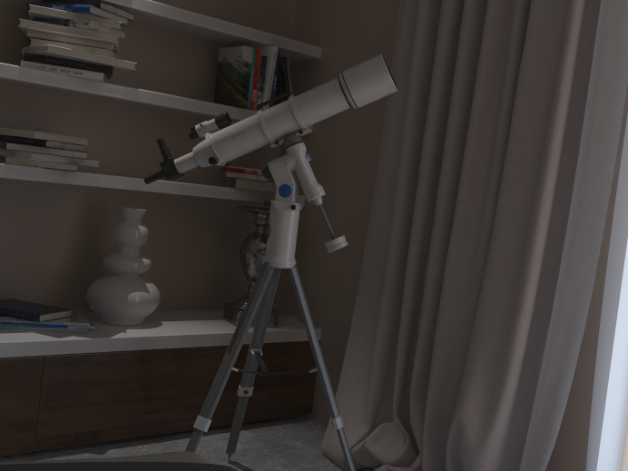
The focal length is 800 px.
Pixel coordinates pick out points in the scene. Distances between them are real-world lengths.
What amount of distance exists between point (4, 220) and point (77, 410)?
752 mm

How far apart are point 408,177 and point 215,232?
1.08 meters

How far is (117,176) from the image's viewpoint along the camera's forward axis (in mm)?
3032

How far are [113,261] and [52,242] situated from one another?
28 centimetres

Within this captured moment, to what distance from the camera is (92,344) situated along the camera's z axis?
2817 mm

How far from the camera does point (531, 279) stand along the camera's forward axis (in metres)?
2.31

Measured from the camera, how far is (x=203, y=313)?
3.50 meters

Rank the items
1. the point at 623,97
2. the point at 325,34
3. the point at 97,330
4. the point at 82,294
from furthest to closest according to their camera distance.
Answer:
1. the point at 325,34
2. the point at 82,294
3. the point at 97,330
4. the point at 623,97

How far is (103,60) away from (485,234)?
4.76 feet

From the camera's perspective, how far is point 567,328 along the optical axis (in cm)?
227

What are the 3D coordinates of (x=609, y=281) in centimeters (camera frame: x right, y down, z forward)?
(87, 14, 228)

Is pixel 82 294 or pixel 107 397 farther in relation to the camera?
pixel 82 294

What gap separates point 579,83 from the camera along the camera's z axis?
2.37m

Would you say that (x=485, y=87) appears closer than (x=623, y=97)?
No

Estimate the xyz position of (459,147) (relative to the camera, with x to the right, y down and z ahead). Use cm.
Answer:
(49, -30, 265)

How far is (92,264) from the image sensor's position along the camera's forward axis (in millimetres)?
3260

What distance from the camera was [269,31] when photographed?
11.9ft

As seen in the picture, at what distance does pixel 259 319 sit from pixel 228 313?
2.66 ft

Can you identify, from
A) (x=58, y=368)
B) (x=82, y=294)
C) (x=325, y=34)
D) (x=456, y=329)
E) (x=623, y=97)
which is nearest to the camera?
(x=623, y=97)

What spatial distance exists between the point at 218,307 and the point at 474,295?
1.46 meters

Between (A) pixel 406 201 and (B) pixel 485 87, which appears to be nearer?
(B) pixel 485 87

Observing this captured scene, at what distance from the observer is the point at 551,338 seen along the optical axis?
2.29 meters

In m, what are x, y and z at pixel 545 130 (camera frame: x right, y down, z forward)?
(0.69, -0.32, 2.33)
